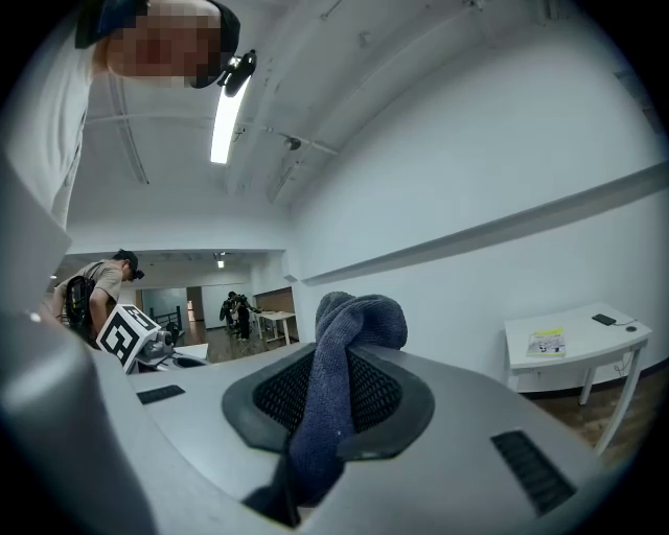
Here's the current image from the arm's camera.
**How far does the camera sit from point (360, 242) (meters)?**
1.761 m

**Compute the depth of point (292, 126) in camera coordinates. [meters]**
1.520 m

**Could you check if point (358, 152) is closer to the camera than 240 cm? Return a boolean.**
true

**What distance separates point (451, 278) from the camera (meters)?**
1.142 m

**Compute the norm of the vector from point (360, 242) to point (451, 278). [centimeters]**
99.0 cm

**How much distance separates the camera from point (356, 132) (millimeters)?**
1656 mm

